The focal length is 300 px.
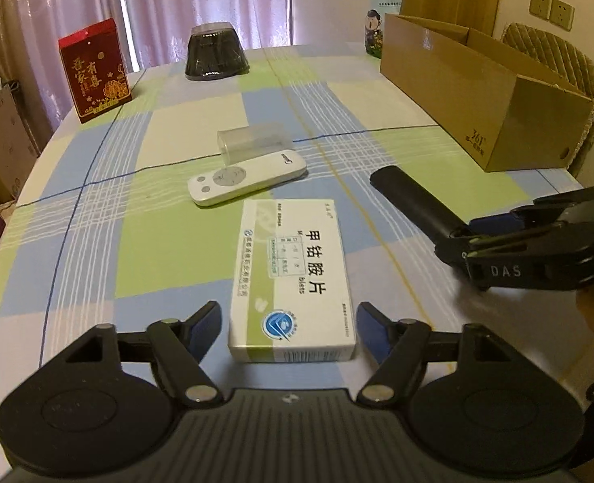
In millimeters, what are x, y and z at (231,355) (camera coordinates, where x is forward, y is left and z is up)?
(162, 37, -65)

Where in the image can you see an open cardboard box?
(479, 97)

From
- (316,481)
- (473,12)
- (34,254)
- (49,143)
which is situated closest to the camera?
(316,481)

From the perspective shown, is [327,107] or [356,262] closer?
[356,262]

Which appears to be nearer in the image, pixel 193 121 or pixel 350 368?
pixel 350 368

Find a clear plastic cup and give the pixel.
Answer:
[252, 141]

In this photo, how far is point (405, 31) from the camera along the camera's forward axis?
37.5cm

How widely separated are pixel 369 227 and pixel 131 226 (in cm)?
21.3

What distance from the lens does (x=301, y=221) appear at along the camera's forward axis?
0.215 meters

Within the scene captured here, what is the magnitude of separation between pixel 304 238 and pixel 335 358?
3.20 inches

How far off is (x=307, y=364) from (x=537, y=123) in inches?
14.37

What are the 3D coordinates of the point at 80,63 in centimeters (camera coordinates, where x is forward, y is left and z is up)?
(32.8, 34.9, 28.5)

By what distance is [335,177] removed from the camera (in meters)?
0.292

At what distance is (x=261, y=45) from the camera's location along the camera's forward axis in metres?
1.297

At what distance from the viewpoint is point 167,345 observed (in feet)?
0.265

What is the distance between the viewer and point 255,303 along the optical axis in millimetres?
172

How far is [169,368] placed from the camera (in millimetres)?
69

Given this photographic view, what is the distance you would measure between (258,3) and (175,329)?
155.6 cm

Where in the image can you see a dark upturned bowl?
(216, 54)

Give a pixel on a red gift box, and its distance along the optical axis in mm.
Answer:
(95, 70), 356 mm

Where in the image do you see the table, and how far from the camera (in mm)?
(168, 238), 239 mm

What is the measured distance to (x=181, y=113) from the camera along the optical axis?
1.298ft

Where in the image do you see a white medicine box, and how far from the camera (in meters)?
[293,282], 0.182 meters
